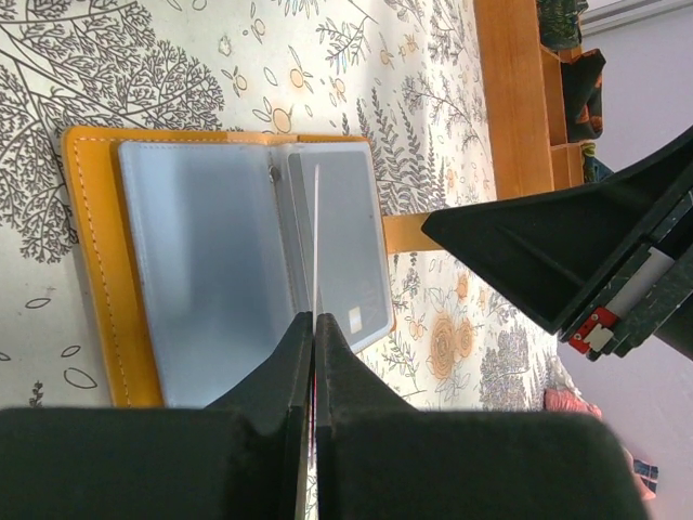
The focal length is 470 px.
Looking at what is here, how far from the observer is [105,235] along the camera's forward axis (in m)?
0.125

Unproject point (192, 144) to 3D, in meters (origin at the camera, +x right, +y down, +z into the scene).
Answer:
(-0.050, -0.037, 0.148)

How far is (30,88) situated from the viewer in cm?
11.5

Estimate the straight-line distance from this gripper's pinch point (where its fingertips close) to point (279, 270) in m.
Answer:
0.036

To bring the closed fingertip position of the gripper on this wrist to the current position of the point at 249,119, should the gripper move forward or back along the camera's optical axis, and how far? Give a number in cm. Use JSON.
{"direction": "forward", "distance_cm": 3.0}

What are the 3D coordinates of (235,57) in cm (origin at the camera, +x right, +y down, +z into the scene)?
(-4.2, -7.7, 17.5)

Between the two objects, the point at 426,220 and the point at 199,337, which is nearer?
the point at 199,337

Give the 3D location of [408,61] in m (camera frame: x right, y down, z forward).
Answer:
(0.039, -0.126, 0.297)

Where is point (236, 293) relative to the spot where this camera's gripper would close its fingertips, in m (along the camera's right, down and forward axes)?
(-0.028, -0.009, 0.010)

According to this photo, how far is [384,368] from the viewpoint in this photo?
25.6 cm

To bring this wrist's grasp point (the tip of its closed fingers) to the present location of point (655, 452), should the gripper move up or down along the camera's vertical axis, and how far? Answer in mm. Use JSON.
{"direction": "down", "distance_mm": 220}

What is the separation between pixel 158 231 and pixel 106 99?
0.041 meters

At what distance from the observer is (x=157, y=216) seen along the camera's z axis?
135 millimetres

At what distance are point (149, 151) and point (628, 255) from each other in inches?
7.05

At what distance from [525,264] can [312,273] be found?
0.322 feet

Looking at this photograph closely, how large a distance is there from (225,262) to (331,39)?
13.6 cm

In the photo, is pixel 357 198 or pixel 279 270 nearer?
pixel 279 270

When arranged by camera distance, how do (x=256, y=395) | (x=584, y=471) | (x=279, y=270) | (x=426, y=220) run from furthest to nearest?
1. (x=426, y=220)
2. (x=279, y=270)
3. (x=256, y=395)
4. (x=584, y=471)

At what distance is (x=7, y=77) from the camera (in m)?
0.110

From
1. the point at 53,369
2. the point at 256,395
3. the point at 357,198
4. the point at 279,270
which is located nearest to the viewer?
the point at 256,395

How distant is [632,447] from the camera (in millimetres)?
607

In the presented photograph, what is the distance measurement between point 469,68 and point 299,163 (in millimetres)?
269

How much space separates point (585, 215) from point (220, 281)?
0.505ft

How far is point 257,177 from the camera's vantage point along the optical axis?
0.170 meters

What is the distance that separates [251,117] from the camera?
0.593 ft

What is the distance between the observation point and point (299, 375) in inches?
3.67

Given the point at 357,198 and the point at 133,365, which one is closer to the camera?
the point at 133,365
